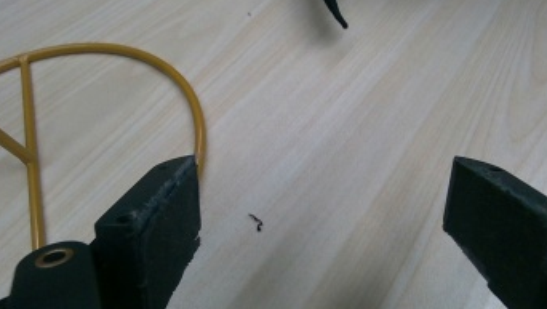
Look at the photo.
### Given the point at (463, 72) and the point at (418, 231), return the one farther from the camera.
the point at (463, 72)

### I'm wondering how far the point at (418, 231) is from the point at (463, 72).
approx. 9.5 centimetres

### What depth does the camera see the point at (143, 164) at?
approx. 16.4 centimetres

